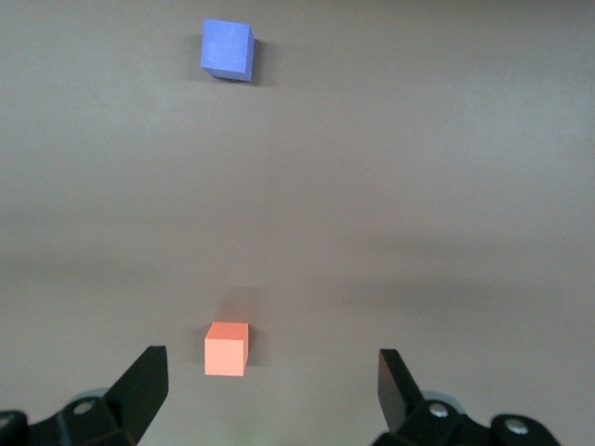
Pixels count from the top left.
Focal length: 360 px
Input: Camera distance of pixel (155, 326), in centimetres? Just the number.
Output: 61.2
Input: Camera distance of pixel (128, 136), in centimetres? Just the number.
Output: 54.5
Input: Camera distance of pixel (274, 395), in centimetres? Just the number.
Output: 64.3
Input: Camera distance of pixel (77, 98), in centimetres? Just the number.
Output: 53.2
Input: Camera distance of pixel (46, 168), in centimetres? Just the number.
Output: 55.2
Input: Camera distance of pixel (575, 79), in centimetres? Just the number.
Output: 54.0
